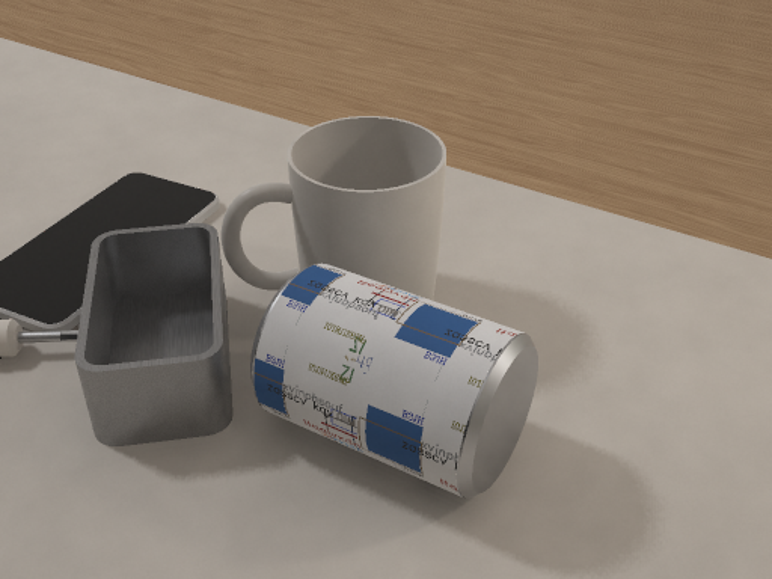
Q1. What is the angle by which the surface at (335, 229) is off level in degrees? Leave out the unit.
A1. 89

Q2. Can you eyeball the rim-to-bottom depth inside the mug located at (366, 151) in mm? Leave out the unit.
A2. 91

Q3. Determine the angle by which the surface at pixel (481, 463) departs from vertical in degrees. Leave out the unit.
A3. 0

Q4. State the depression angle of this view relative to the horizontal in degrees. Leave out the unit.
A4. 37

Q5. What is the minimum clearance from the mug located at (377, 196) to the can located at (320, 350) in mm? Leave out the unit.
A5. 11

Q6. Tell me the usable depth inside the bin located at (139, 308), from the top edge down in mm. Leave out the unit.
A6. 42

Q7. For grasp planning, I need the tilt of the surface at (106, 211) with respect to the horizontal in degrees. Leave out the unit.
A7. 0

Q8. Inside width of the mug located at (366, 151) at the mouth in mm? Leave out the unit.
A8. 76

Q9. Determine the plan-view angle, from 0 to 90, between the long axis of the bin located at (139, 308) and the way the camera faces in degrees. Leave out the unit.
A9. 10

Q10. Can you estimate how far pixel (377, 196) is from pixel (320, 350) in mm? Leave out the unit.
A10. 87

